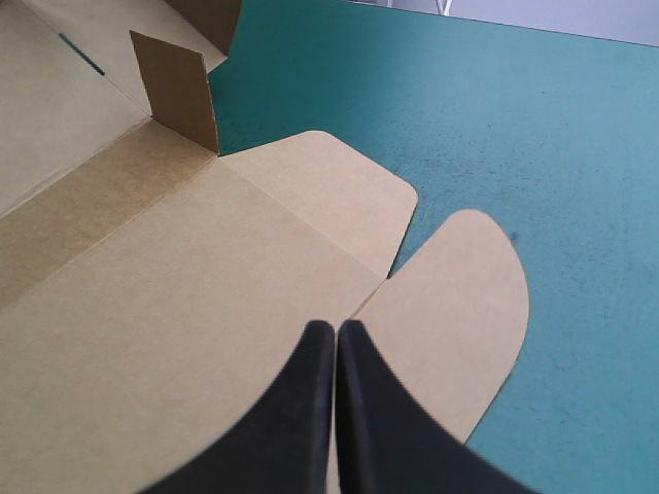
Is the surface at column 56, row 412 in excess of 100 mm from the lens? Yes.
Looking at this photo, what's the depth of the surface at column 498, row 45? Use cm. The surface at column 498, row 45 sits about 60.7 cm away.
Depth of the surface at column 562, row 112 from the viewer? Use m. 0.518 m from the camera.
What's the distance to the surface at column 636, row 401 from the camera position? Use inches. It's roughly 12.5 in from the lens.
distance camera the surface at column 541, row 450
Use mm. Depth: 300 mm.
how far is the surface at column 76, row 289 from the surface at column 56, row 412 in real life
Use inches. The distance is about 3.3 in.
